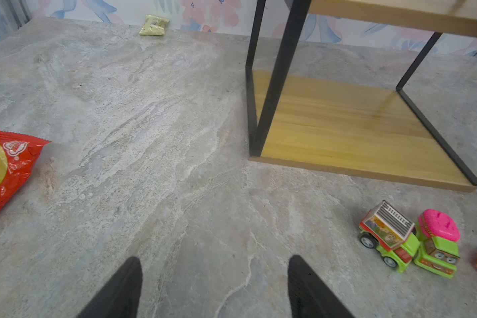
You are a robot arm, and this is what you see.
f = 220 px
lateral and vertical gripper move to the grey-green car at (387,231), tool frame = Right: 0.16 m, down: 0.07 m.
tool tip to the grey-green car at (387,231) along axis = 0.08 m.
